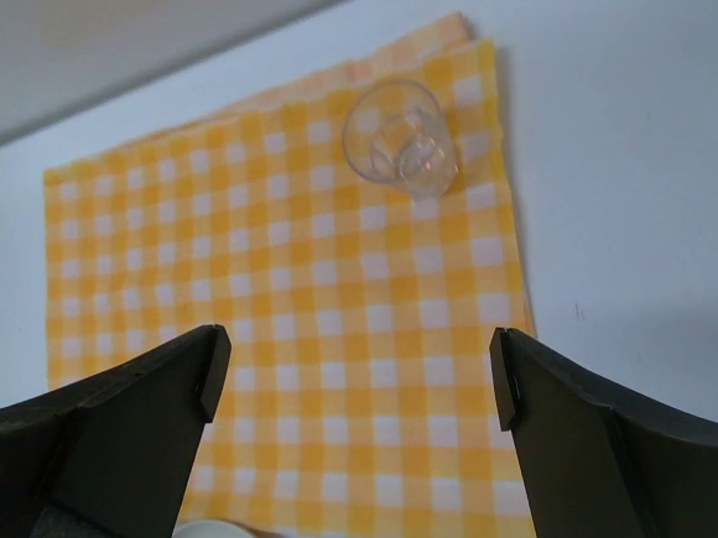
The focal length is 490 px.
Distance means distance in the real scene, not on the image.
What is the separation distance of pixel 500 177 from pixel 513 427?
317 millimetres

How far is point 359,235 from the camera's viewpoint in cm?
46.7

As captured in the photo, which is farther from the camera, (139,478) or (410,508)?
(410,508)

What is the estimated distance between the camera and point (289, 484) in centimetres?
45.8

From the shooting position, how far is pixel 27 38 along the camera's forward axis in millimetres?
522

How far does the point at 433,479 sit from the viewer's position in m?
0.40

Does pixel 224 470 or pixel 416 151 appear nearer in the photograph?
pixel 416 151

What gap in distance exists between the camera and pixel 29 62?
56.1 centimetres

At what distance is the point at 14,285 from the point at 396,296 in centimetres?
57.3

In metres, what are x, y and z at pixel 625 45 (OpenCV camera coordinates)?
(0.220, -0.185, 0.392)

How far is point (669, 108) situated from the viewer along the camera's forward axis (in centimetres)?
37.3

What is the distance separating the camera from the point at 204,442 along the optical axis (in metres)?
0.51

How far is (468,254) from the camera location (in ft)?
1.38

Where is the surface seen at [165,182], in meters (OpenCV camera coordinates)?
(-0.229, -0.103, 0.583)

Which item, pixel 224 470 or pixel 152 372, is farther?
pixel 224 470

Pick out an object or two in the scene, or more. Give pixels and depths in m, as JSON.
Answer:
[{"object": "cloth", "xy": [359, 379], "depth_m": 0.449}]

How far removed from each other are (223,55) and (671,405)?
571mm

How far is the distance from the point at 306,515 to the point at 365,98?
15.77 inches
